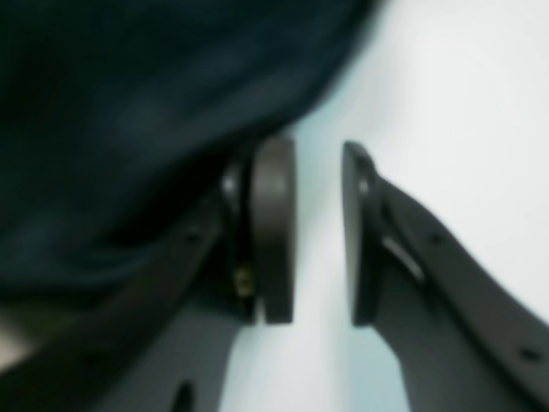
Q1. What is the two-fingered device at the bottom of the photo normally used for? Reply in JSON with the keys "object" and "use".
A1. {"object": "gripper", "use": "grasping and holding objects"}

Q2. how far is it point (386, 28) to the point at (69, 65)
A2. about 11.9 cm

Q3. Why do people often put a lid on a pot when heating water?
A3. A lid keeps the heat in, so the water boils sooner.

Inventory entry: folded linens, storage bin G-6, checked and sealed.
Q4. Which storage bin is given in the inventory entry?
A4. The storage bin given is G-6.

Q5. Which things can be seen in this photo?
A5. A dark piece of cloth, a pale surface and the two fingers of a gripper are in view.

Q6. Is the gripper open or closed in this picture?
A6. The gripper is open, with a gap between its two fingers.

